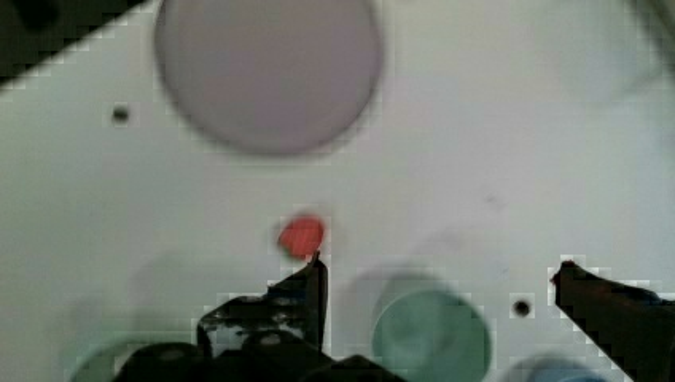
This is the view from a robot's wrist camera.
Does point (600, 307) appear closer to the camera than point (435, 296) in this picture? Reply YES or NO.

YES

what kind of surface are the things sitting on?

a plain white tabletop

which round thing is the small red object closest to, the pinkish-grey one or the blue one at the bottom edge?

the pinkish-grey one

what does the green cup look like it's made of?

it looks like it's made of smooth plastic.

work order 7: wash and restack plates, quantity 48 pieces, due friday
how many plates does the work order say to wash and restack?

it says to wash and restack 48 pieces.

